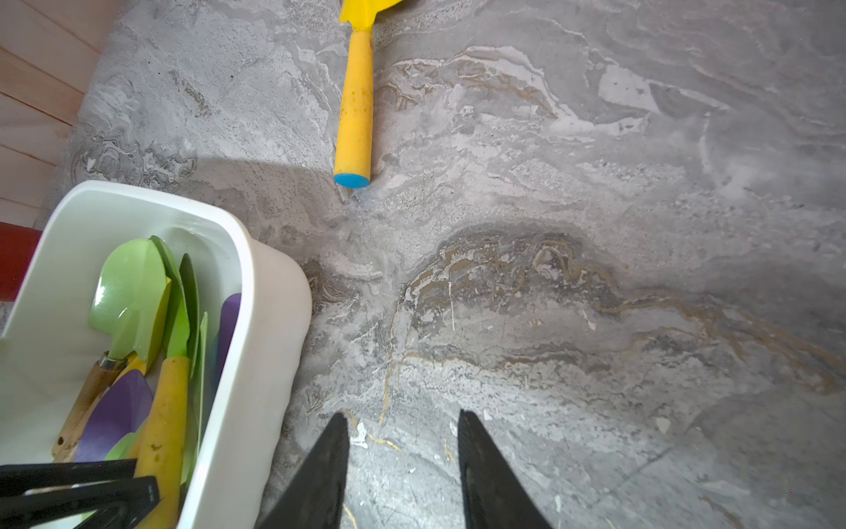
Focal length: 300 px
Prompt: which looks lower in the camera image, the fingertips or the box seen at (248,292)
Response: the fingertips

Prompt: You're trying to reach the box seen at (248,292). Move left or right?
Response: left

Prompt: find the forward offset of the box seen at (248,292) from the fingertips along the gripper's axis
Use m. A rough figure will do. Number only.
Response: 0.06

